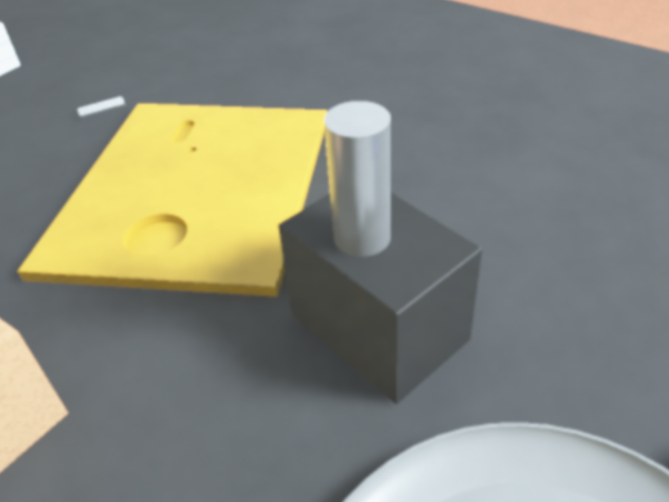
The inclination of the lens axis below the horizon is 44 deg.
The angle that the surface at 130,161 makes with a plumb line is 90 deg.
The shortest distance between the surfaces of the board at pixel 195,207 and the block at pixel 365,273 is 1.6 cm.
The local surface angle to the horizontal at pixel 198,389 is 0 deg.
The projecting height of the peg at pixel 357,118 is 6.2 cm.
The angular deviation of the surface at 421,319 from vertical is 0 deg.
